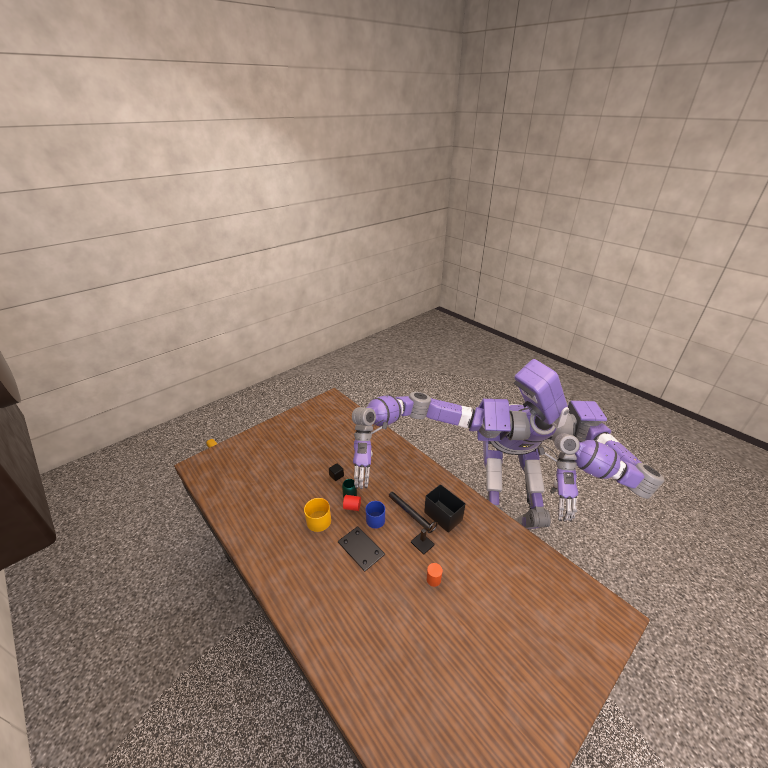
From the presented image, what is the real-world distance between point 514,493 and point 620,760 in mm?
1283

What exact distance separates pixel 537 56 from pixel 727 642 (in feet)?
12.929

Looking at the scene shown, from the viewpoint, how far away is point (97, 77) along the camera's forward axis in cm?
209.4

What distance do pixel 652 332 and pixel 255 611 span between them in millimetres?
3433

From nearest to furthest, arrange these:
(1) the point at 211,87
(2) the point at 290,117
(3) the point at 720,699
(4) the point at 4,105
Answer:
(3) the point at 720,699 → (4) the point at 4,105 → (1) the point at 211,87 → (2) the point at 290,117

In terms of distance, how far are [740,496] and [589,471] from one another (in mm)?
2026

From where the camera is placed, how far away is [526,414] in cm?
164.8

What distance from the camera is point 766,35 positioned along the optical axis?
2.244m

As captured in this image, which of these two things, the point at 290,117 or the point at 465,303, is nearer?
the point at 290,117

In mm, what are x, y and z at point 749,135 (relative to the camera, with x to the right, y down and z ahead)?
(2202, -1497, 2440)

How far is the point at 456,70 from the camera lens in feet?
11.762

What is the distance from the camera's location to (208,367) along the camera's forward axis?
3219mm

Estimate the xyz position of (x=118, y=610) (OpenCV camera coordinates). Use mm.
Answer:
(-1316, 1123, 2007)

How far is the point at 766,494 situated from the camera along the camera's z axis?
2590 millimetres

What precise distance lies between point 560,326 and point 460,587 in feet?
10.170

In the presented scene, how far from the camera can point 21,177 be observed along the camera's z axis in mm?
2066

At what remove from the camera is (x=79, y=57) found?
2.020 metres

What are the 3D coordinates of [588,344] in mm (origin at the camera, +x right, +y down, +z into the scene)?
(1869, -361, 3702)

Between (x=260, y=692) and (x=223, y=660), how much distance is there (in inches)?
9.09

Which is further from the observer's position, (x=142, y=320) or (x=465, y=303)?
(x=465, y=303)

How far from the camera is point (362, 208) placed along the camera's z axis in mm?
3549

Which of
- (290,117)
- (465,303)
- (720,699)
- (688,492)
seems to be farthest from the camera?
(465,303)

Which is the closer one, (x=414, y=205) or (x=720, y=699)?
(x=720, y=699)
